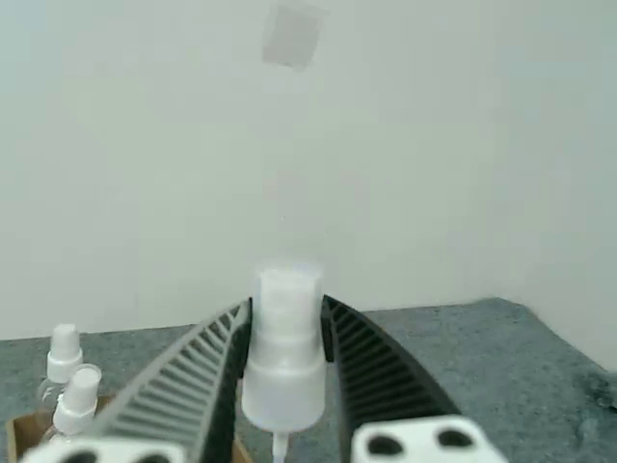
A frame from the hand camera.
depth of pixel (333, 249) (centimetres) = 63.2
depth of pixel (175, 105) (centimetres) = 46.6
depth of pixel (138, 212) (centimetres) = 51.7
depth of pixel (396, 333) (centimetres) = 62.0
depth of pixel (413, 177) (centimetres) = 60.7
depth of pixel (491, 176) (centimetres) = 65.0
